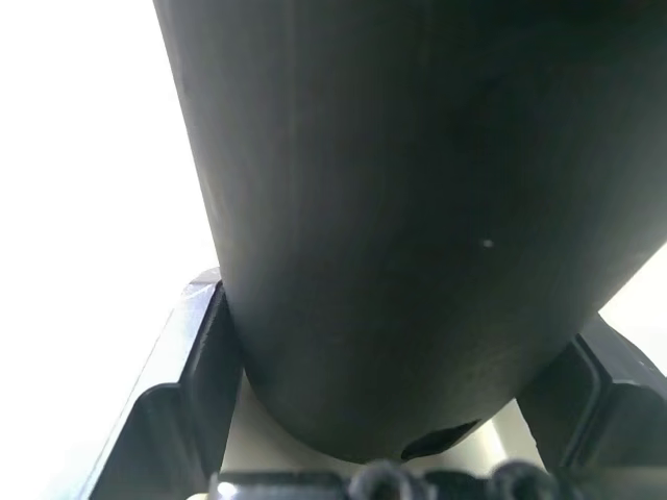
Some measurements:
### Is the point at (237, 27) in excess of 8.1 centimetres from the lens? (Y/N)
N.

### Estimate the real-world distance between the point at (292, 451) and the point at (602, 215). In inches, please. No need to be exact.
3 inches.

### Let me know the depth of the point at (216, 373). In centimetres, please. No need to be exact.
7 centimetres.

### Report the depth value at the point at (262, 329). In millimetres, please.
63 millimetres.

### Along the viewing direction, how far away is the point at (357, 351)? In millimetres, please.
56 millimetres.

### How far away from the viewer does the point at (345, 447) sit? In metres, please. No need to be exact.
0.08 metres.

